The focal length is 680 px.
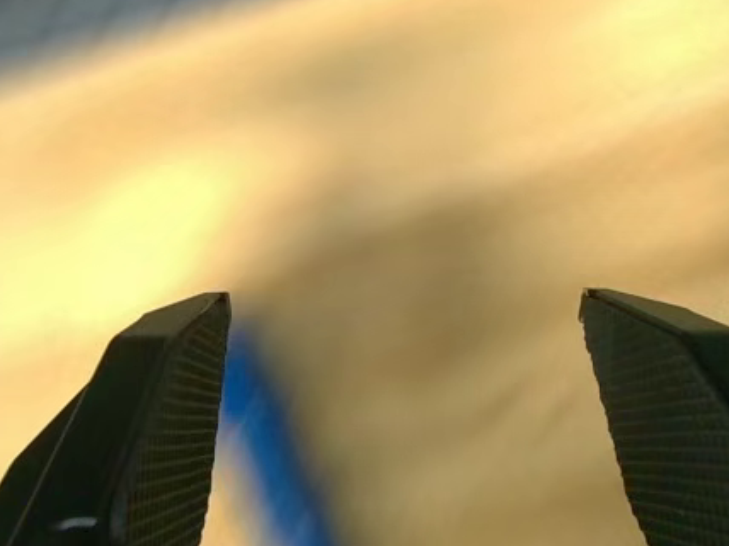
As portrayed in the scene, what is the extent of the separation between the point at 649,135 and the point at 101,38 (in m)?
0.203

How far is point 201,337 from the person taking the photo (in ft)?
0.295

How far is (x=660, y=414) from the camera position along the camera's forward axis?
0.083 m

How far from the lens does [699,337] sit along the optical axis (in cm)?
7.9

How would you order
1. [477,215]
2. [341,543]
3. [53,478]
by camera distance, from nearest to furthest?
[53,478] < [341,543] < [477,215]

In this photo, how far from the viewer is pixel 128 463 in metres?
0.064

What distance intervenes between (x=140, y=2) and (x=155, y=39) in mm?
15

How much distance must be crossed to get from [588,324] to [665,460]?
3.2cm

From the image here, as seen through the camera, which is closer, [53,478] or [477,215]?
[53,478]

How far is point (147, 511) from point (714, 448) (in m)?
0.058

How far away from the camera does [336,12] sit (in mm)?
251

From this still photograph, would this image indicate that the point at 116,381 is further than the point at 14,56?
No

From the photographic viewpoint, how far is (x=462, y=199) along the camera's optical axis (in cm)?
22.0

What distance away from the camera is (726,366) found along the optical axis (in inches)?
2.93

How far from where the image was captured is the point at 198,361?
3.44 inches

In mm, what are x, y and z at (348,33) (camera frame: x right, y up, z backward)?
(-6, 90, -247)

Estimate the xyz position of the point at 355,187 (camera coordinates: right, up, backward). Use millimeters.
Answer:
(-3, 29, -225)

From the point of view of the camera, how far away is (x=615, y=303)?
0.326ft

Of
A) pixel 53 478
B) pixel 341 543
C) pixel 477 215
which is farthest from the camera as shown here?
pixel 477 215

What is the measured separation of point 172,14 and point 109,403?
0.719 ft

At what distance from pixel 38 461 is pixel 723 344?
2.96 inches

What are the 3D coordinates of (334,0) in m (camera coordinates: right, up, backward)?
(-0.011, 0.104, -0.253)

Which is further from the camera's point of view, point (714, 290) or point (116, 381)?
point (714, 290)
